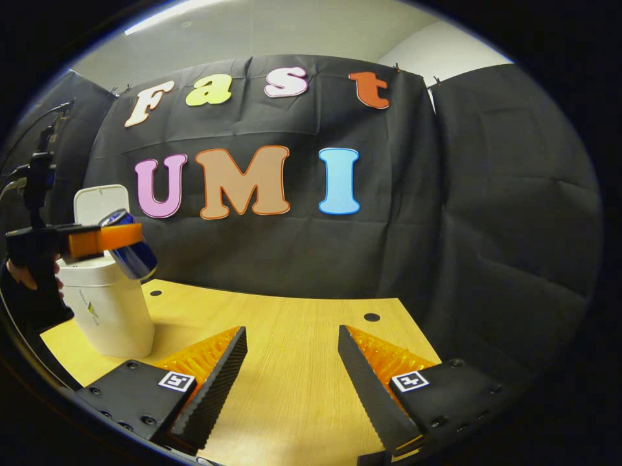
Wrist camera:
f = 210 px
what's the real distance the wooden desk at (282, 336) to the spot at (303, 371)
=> 15.2 centimetres.
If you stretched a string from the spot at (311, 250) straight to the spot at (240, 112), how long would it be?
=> 70.8 centimetres.
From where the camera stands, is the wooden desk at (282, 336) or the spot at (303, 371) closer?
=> The spot at (303, 371).
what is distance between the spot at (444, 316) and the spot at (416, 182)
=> 63.0 centimetres.
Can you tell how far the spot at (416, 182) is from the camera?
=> 76.1 centimetres.
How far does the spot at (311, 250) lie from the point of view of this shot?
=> 78.5 centimetres.
